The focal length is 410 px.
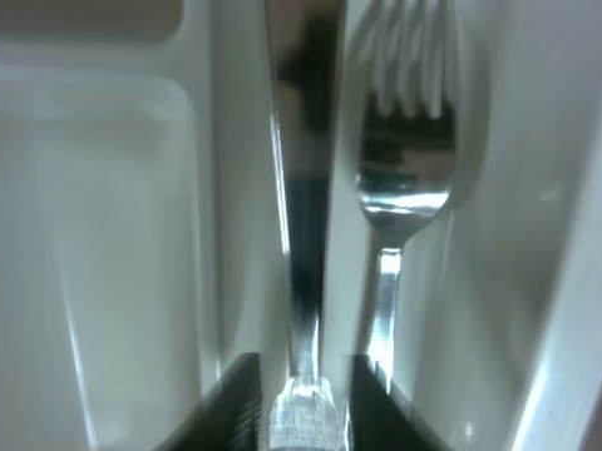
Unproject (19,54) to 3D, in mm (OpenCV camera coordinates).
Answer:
(-85, -51, 121)

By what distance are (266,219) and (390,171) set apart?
0.137 feet

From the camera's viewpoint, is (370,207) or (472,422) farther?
(472,422)

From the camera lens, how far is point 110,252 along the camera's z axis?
150mm

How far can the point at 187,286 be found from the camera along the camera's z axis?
151 mm

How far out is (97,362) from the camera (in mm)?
166

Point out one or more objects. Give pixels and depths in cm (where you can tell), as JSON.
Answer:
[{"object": "fork", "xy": [406, 188], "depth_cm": 11.9}, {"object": "metal utensil", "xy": [304, 226]}]

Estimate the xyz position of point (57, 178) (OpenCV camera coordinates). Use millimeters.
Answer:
(-84, -16, 139)

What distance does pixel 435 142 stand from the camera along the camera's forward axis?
0.372ft

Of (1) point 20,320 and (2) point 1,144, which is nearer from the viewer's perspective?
(2) point 1,144

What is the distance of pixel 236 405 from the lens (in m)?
0.07

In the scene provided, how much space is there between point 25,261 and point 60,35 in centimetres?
8.3

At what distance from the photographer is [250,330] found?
147 millimetres

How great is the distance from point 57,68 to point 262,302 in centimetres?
9.8

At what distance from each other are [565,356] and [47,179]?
7.62 inches

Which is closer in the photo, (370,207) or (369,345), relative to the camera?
(370,207)

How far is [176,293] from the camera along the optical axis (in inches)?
6.02

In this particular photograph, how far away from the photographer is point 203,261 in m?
0.14
